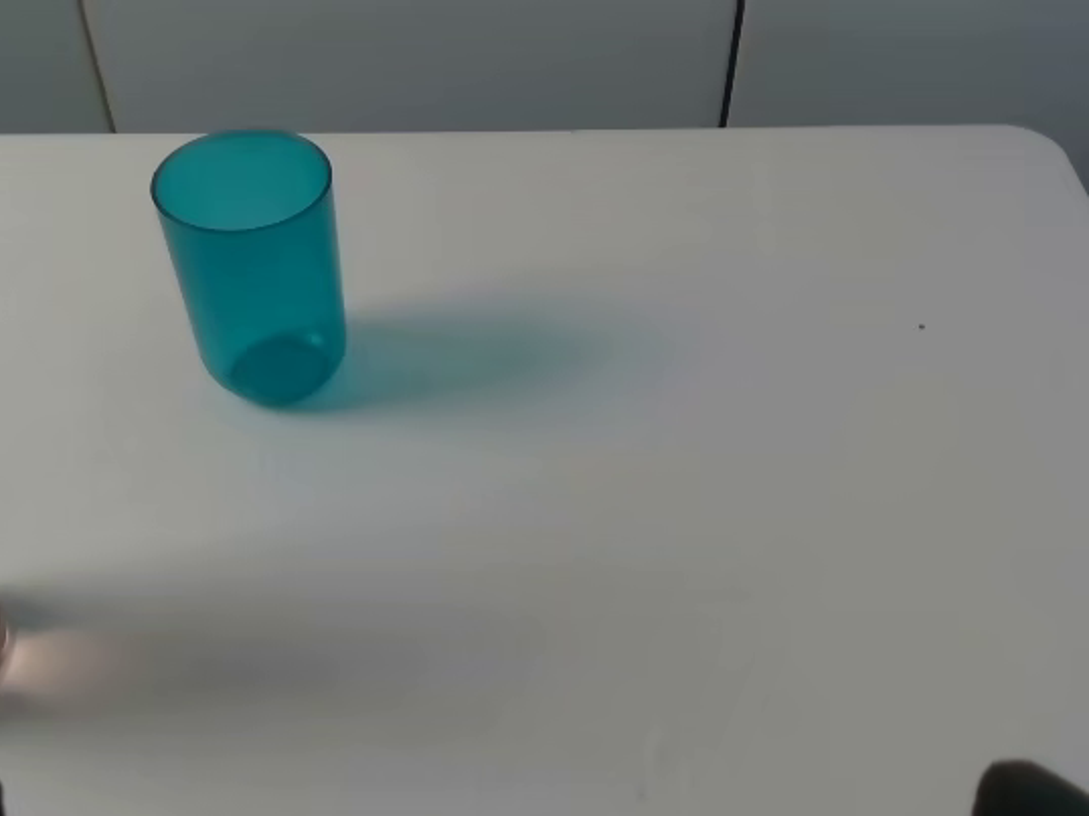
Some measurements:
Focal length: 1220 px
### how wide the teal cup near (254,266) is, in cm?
Roughly 6.3 cm.

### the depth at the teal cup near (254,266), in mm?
Roughly 473 mm.

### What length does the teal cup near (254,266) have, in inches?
Looks like 4.5 in.

